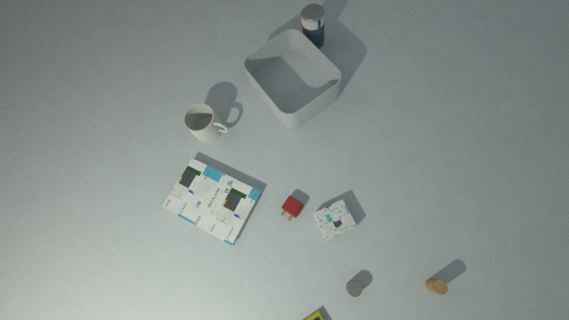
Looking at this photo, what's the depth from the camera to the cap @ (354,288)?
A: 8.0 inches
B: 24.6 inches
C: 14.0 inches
B: 24.6 inches
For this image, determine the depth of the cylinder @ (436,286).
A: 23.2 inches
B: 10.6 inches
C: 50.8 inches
A: 23.2 inches
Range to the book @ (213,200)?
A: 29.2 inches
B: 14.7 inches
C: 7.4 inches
A: 29.2 inches
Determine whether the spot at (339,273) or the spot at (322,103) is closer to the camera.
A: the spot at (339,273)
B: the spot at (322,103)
A: the spot at (339,273)
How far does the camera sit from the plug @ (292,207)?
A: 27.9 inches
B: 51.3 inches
A: 27.9 inches
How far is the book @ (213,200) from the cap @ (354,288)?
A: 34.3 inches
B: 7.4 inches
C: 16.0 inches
C: 16.0 inches
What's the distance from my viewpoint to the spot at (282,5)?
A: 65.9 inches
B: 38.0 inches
B: 38.0 inches
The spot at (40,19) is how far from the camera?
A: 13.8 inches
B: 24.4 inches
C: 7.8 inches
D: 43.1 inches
D: 43.1 inches
